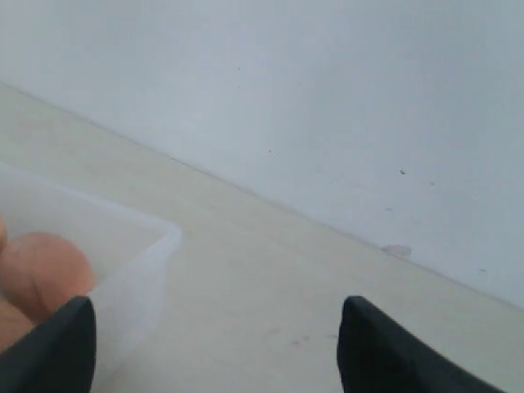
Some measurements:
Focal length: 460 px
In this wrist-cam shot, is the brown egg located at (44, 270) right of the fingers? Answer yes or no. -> no
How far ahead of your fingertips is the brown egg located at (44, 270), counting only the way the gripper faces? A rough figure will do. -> about 10 cm
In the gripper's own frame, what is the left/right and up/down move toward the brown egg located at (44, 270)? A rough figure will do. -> 9 cm to the left, 4 cm down
